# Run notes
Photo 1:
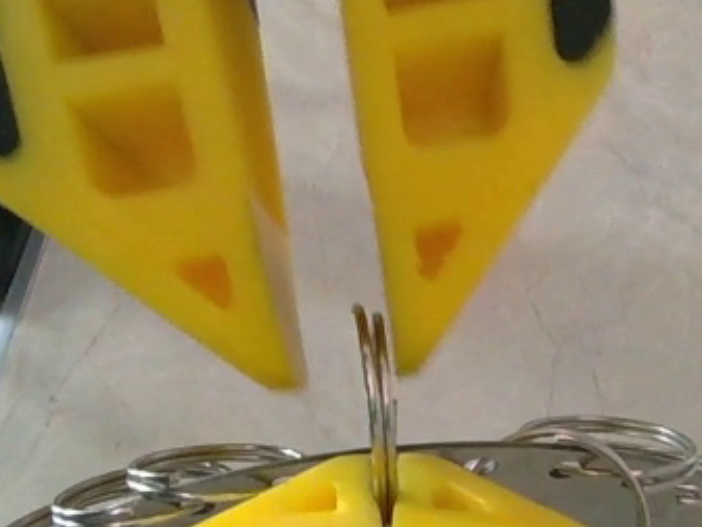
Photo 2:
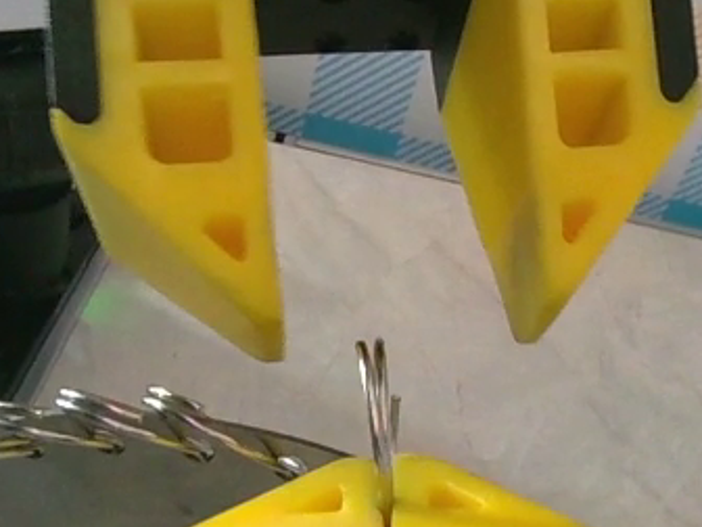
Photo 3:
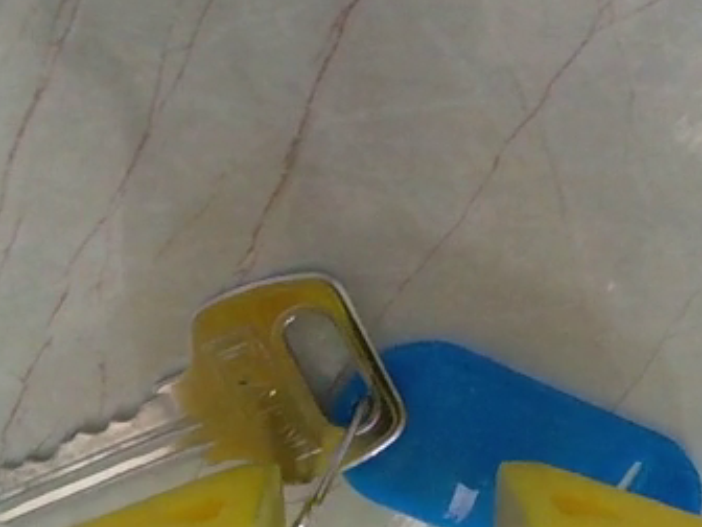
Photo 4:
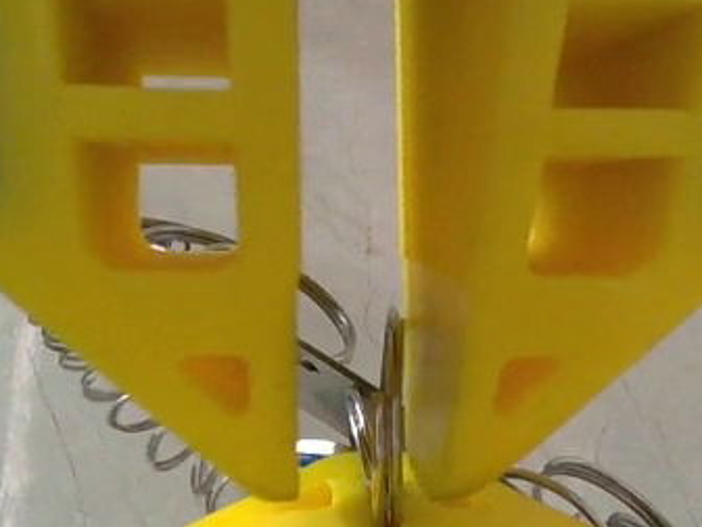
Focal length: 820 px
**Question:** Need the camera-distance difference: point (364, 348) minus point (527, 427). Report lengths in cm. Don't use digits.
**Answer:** Twenty-three centimetres.

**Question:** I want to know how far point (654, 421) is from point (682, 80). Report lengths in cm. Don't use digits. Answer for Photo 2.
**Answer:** Forty-one centimetres.

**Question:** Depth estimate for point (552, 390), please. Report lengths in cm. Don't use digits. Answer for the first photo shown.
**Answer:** Thirty-four centimetres.

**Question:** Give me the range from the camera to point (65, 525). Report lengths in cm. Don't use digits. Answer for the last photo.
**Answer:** Twenty-seven centimetres.

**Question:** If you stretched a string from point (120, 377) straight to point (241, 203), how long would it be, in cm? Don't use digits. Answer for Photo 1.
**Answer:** Twenty-nine centimetres.

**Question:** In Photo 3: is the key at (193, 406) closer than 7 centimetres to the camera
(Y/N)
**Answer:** N.

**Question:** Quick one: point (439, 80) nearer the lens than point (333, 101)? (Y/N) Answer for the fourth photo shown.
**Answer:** Y.

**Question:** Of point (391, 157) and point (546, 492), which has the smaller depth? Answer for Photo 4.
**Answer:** Point (546, 492).

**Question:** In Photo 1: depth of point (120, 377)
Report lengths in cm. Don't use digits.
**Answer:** Thirty-five centimetres.

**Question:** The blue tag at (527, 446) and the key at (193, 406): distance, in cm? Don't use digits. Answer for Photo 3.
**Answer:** Four centimetres.

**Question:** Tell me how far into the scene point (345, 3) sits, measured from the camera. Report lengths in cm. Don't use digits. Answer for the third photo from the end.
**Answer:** Fifteen centimetres.

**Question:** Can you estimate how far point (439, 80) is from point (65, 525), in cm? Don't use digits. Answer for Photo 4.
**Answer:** Twenty-four centimetres.

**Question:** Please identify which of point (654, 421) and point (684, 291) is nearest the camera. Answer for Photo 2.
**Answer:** Point (654, 421).

